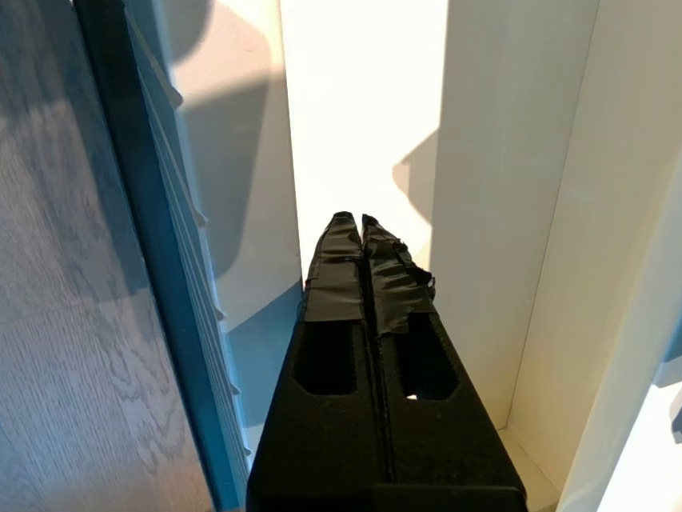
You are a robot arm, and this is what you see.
<question>Depth to point (x=52, y=122), please. [centimetres]</question>
<answer>43.9</answer>
<question>Depth-wise, point (x=89, y=184) or point (x=53, y=389): which comes first?</question>
<answer>point (x=89, y=184)</answer>
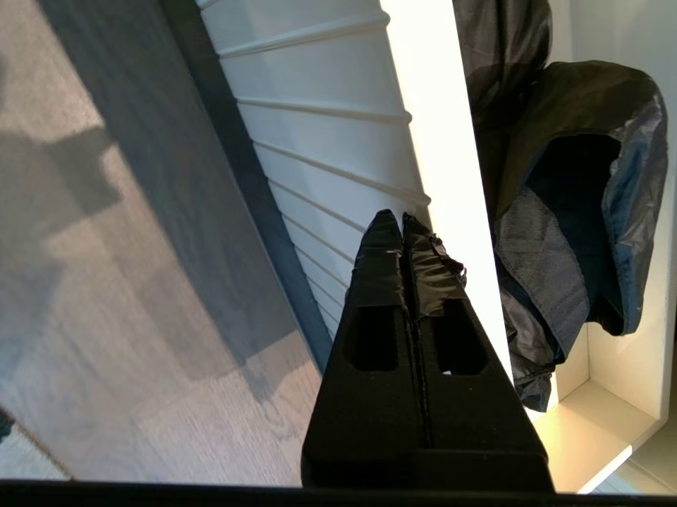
<question>Depth to point (x=594, y=477), please. [centimetres]</question>
<answer>34.0</answer>
<question>Depth-wise, point (x=31, y=280) or point (x=168, y=468): which comes first?</question>
<answer>point (x=31, y=280)</answer>
